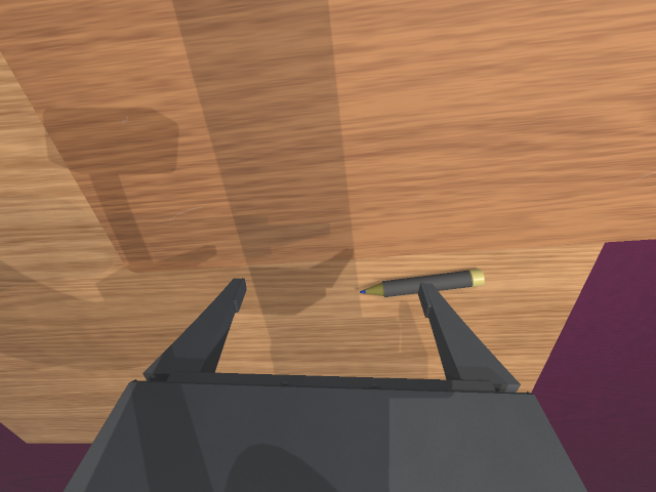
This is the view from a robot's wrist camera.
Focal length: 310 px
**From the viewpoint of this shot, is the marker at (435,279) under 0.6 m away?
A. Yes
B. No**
A. Yes

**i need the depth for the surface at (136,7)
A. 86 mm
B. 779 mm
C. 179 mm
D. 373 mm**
C. 179 mm

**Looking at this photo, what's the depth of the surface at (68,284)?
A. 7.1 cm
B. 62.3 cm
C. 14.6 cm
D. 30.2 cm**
D. 30.2 cm

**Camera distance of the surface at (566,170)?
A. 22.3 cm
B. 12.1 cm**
A. 22.3 cm

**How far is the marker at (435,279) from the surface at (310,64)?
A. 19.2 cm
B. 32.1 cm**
A. 19.2 cm

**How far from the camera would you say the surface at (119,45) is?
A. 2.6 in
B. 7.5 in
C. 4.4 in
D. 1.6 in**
B. 7.5 in

